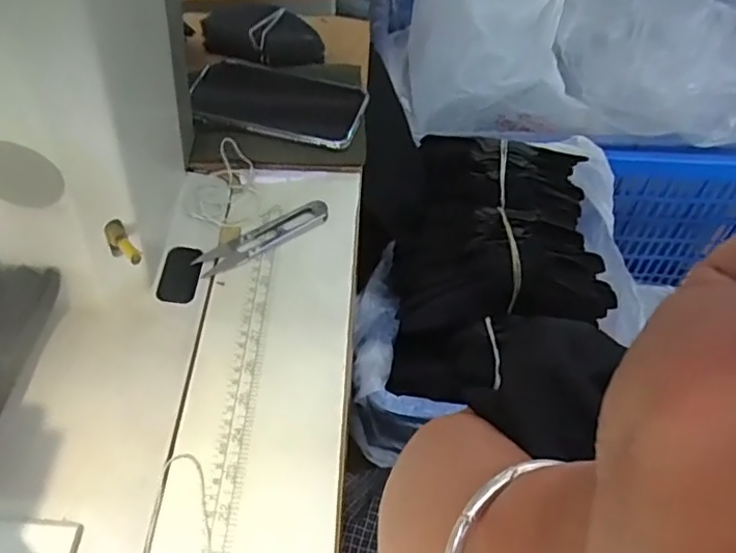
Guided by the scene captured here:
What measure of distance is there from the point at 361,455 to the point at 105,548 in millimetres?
341

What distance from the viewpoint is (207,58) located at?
63.1 cm

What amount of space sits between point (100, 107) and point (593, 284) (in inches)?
19.01

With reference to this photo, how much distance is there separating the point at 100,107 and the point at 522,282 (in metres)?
0.410

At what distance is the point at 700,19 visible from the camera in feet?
2.322

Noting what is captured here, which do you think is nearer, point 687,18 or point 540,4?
point 687,18

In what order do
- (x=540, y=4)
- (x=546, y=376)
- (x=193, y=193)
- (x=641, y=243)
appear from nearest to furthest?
(x=546, y=376), (x=193, y=193), (x=540, y=4), (x=641, y=243)

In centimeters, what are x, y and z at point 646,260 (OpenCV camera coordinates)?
(45.7, -2.5, 96.9)

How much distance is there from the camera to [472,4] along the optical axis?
2.611 ft

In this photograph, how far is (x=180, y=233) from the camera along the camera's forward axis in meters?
0.484

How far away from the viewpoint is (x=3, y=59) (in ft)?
0.928

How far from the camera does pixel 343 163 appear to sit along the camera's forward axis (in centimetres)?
53.0

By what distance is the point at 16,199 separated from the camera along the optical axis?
0.336 meters

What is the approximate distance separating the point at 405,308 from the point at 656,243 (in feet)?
1.774

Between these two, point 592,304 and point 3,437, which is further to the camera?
point 592,304

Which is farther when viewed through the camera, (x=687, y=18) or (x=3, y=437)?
(x=687, y=18)

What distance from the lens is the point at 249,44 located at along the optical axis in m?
0.611

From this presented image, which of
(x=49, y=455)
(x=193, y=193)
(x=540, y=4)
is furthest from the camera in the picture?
(x=540, y=4)

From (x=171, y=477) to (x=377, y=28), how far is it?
2.824 feet

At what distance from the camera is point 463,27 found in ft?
2.681

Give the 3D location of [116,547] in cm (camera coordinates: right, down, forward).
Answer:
(-14.8, 15.9, 33.9)

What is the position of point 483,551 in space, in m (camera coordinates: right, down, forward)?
(0.027, 0.064, 0.135)

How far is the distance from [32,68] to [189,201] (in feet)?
0.713
